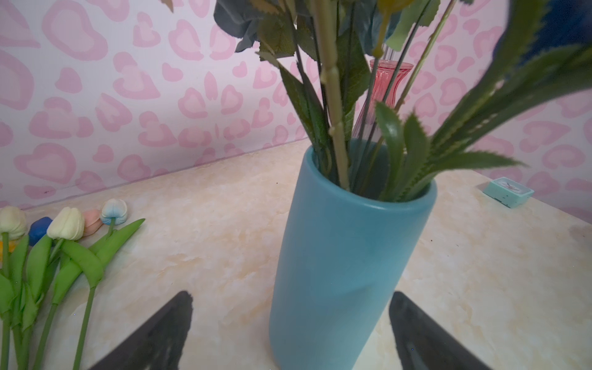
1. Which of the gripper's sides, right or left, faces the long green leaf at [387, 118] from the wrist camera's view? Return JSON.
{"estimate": "right"}
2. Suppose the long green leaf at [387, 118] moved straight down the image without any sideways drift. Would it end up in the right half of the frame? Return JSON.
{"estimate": "yes"}
